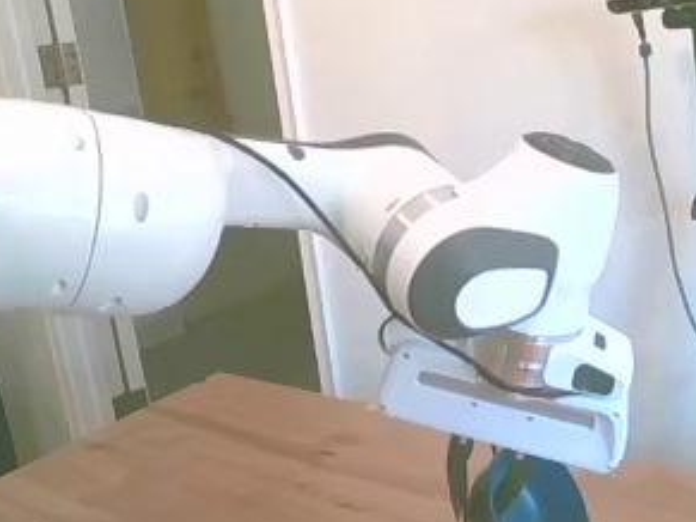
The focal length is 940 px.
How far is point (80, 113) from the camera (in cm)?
47.7
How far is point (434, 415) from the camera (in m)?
0.755
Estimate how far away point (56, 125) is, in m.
0.457
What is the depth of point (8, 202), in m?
0.431
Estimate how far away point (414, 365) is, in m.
0.739
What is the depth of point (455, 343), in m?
0.734
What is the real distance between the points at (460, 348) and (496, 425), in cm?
7.0
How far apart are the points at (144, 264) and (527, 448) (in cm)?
39.5
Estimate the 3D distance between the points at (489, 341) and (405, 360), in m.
0.080
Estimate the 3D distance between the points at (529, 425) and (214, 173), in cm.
35.7
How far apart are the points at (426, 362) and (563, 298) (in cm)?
12.8
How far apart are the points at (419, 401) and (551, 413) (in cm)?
10.3
